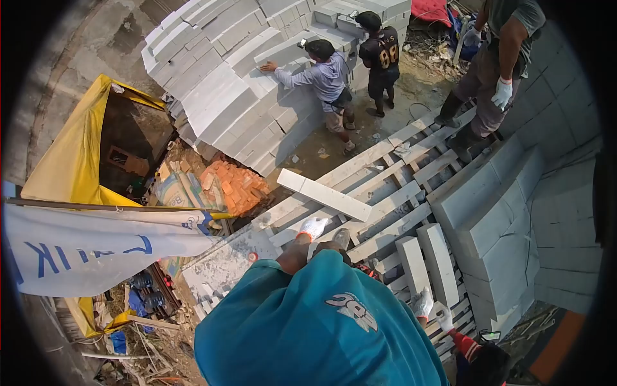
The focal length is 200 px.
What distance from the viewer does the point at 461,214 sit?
103.6 centimetres

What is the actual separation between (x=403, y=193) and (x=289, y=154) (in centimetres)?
188.4

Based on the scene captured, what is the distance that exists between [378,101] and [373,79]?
496mm

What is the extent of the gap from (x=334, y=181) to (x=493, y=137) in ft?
5.745

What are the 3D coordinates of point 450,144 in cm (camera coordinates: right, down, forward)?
(120.7, -44.7, 132.5)

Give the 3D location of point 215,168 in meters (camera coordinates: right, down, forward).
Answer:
(-1.095, -0.338, 2.131)

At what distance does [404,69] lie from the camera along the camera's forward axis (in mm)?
2661

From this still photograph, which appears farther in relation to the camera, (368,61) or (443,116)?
(368,61)

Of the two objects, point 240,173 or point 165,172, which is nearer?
point 240,173

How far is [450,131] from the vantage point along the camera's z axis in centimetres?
134.0

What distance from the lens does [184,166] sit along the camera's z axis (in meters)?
3.333

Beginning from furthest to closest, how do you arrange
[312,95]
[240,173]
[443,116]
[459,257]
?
[240,173] > [312,95] > [443,116] > [459,257]

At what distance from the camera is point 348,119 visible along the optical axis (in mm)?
2488

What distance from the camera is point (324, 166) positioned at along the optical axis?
263.6 cm

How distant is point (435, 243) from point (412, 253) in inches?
6.91

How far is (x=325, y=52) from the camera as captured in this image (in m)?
1.278

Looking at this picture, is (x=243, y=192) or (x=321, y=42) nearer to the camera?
(x=321, y=42)

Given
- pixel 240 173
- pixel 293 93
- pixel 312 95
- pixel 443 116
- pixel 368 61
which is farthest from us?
pixel 240 173

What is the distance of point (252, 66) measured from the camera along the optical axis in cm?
166.0

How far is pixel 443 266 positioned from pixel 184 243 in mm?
1895

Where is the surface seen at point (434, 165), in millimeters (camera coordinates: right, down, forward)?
(1021, -261, 1360)

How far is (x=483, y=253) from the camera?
2.707 ft

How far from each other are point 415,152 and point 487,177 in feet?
2.121
